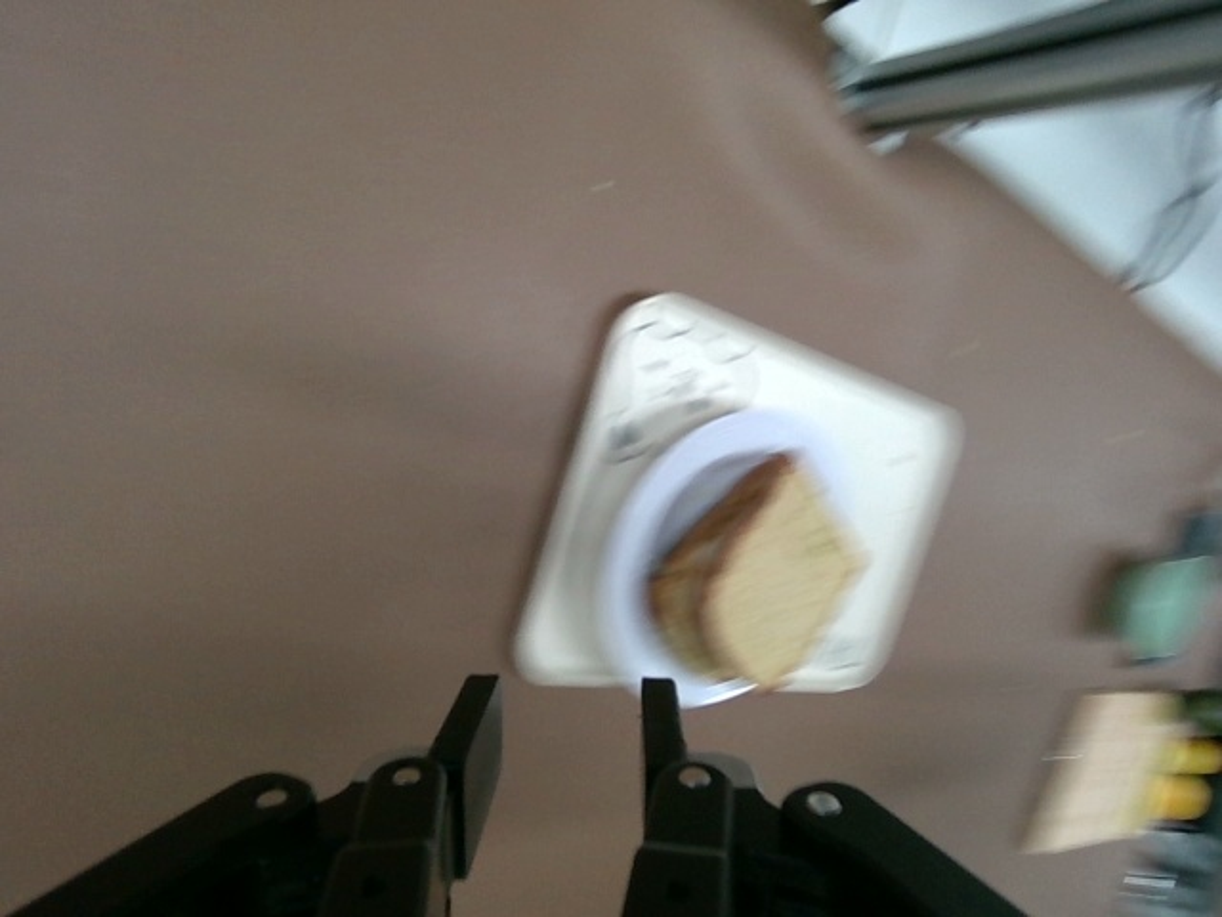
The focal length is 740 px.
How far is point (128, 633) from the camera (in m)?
0.367
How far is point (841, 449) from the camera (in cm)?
60.7
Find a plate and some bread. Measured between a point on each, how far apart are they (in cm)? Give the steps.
Plate: pixel (701, 467), depth ≈ 53.6 cm
Bread: pixel (745, 597), depth ≈ 49.4 cm
Difference in the image plane ≈ 9.0 cm
Depth difference = 53.6 - 49.4 = 4.2 cm
Total distance = sqrt(difference in the image plane^2 + depth difference^2) = sqrt(9.0^2 + 4.2^2) = 9.9 cm
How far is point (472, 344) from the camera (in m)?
0.426
